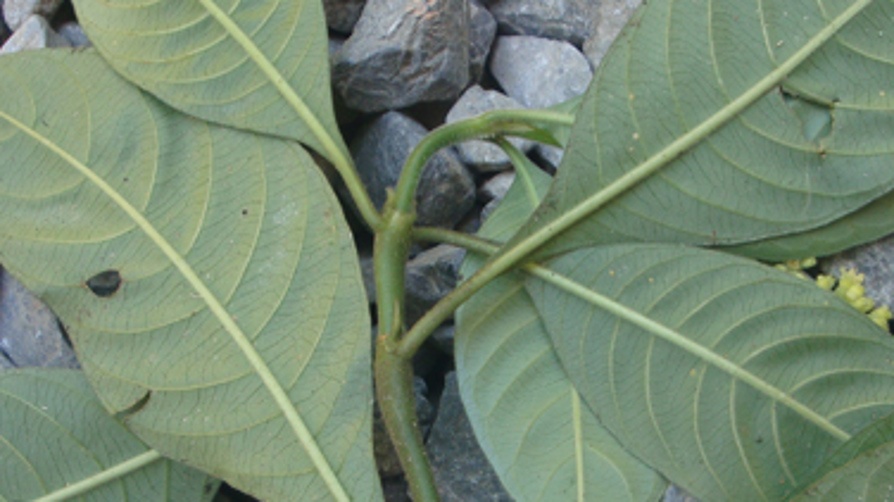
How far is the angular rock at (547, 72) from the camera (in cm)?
32.6
